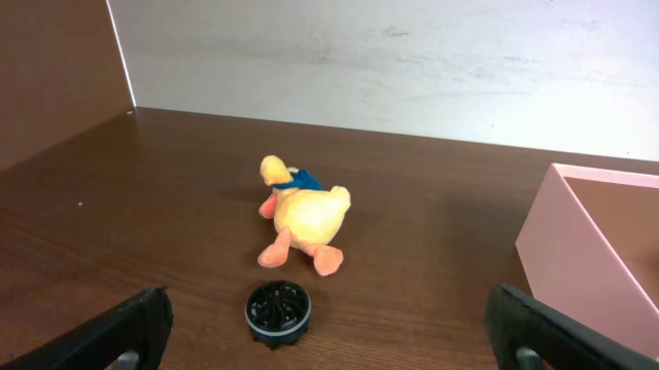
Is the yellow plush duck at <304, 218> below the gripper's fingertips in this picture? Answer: No.
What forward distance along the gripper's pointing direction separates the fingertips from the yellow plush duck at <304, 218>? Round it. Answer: 8 in.
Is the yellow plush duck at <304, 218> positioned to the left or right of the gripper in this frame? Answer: Left.
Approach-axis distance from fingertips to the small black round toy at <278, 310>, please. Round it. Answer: 5 in.
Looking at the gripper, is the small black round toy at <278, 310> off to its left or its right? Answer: Left.
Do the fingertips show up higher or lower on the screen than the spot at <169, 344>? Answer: Higher.
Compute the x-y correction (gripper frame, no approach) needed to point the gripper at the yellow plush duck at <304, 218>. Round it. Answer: 1 in to the left, then 4 in down.
